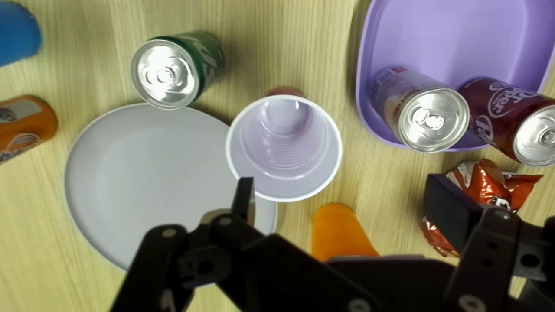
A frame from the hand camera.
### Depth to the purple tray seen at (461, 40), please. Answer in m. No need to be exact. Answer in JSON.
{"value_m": 0.33}

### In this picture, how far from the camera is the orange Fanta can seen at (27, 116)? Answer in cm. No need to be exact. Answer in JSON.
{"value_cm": 34}

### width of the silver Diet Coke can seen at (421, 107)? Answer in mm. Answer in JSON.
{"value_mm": 57}

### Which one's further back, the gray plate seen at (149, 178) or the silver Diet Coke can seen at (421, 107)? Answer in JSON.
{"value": "gray plate"}

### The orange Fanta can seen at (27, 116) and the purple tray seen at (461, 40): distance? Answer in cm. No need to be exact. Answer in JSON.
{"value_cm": 46}

